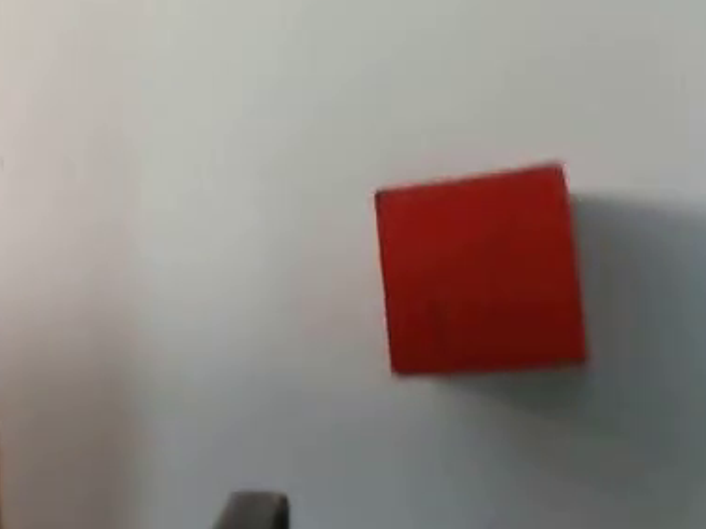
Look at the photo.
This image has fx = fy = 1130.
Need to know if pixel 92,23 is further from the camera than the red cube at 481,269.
yes
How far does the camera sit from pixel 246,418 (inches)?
Somewhere near 13.6 inches.
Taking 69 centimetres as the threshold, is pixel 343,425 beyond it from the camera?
no
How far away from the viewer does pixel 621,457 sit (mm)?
About 318 millimetres.
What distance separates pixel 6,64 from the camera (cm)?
Around 38.2 centimetres.
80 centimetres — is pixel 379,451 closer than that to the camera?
yes
